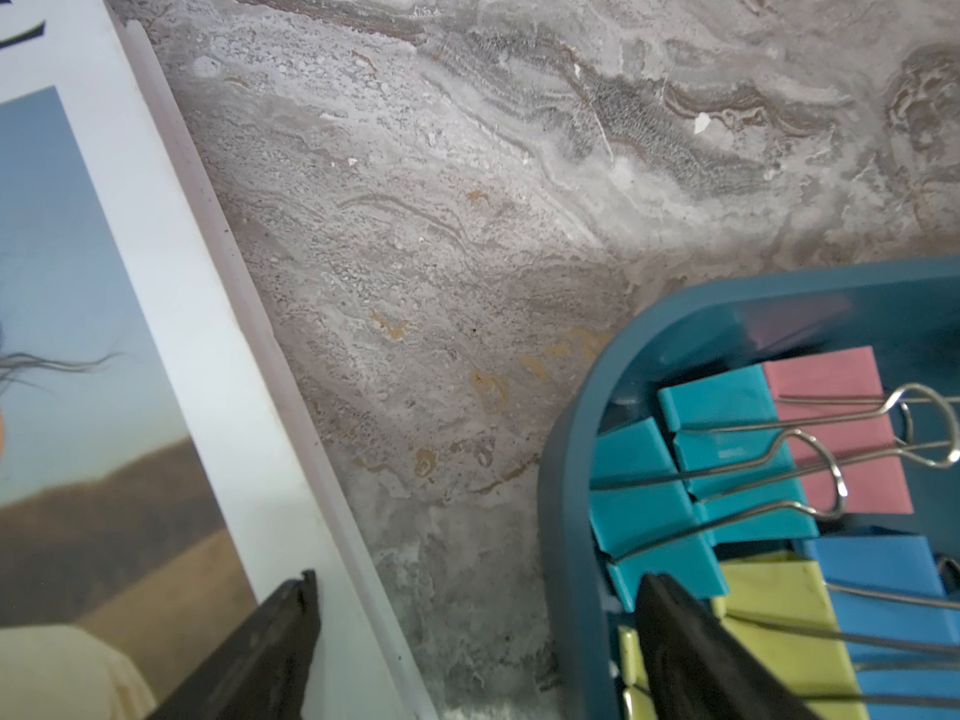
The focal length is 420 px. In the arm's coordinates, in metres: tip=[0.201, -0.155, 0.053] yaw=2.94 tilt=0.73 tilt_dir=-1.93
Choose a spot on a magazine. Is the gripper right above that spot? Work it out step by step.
Magazine: at (112, 493)
Where the gripper would land: (462, 544)
Error right in the picture ≈ -0.081 m
Error up in the picture ≈ 0.018 m
Picture right, in the arm's axes = (cos(yaw), sin(yaw)) = (cos(2.94), sin(2.94)) = (-0.980, 0.200)
Picture up, in the arm's axes = (-sin(yaw), cos(yaw)) = (-0.200, -0.980)
Move = error right * picture right + error up * picture up = -0.081 * (-0.980, 0.200) + 0.018 * (-0.200, -0.980) = (0.076, -0.034) m
Target = tip + move = (0.201, -0.155) + (0.076, -0.034) = (0.277, -0.189) m
Distance to move = sqrt(0.076^2 + (-0.034)^2) = 0.083 m
Lined up (within 0.02 m)? 0.083 >= 0.02, so no
